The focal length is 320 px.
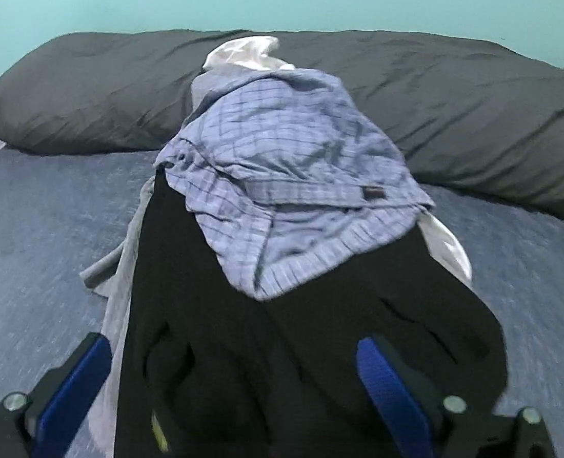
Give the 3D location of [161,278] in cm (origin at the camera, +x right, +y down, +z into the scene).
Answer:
(-9.5, 4.0, 23.4)

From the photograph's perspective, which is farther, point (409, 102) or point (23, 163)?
point (23, 163)

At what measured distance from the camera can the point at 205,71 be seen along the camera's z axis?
430 millimetres

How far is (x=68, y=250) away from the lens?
1.105ft

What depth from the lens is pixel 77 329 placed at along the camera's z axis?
0.829 feet

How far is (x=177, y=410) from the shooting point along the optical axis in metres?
0.156

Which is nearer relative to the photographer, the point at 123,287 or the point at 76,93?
the point at 123,287

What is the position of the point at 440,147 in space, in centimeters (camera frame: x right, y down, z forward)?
(22.3, -11.4, 38.9)

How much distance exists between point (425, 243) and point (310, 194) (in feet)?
0.426

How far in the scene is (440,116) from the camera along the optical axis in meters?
0.385

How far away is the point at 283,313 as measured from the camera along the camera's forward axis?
0.217m

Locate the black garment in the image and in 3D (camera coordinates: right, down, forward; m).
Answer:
(288, 384), at (0.007, 0.100, 0.186)

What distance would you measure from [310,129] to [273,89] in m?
0.060

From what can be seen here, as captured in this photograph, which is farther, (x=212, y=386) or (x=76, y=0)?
(x=76, y=0)

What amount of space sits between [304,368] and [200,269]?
0.351 ft

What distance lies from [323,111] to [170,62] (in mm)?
329

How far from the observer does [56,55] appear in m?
0.525

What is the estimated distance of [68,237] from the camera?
0.353 metres
